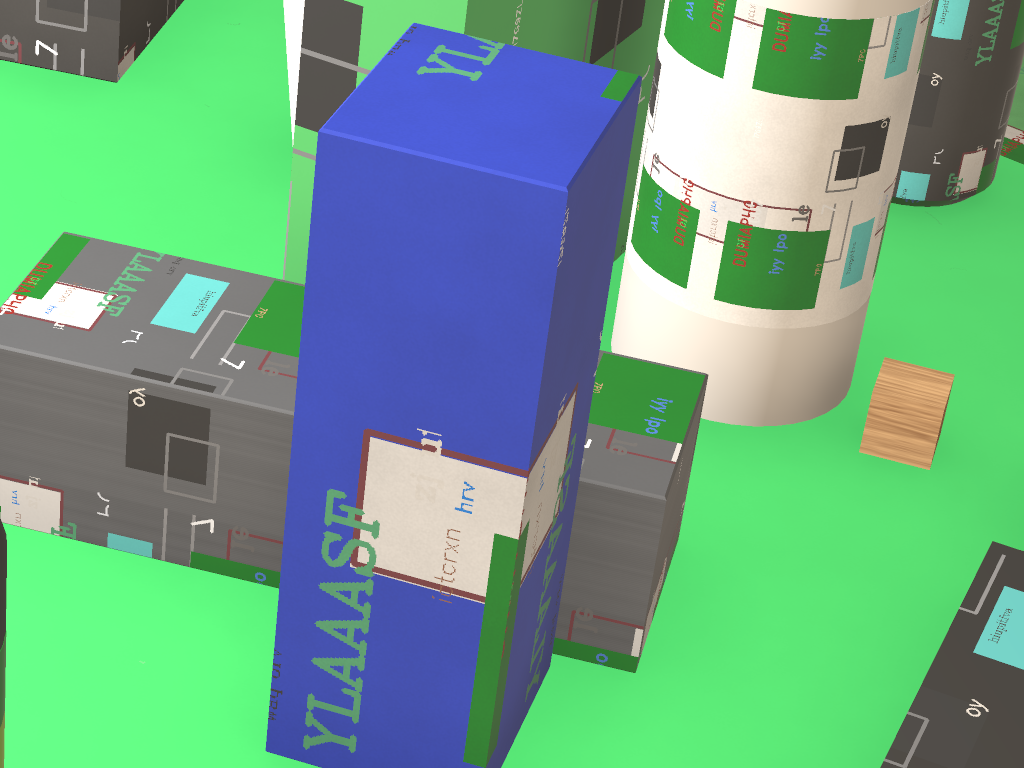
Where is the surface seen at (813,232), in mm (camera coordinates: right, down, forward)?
(101, -51, 869)

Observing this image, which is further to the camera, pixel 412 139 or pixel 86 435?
pixel 86 435

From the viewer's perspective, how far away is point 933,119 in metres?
1.04

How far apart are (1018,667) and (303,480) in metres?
0.23

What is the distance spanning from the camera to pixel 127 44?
1.08 meters

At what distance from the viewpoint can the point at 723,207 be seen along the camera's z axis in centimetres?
86.7

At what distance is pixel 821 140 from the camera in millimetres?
850

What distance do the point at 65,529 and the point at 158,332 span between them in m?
0.07

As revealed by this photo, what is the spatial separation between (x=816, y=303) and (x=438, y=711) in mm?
247

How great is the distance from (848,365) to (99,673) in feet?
1.00

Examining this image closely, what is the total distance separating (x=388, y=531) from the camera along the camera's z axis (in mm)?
682

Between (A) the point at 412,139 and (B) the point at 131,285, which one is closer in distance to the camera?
(A) the point at 412,139

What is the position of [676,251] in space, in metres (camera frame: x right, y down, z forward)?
(0.056, -0.045, 0.885)

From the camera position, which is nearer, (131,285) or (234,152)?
(131,285)

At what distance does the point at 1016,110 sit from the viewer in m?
2.86

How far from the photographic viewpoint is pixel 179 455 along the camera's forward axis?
2.559 feet

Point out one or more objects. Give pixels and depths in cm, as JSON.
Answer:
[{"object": "box", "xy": [443, 398], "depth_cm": 65.6}]

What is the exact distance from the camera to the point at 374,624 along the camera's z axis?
698mm
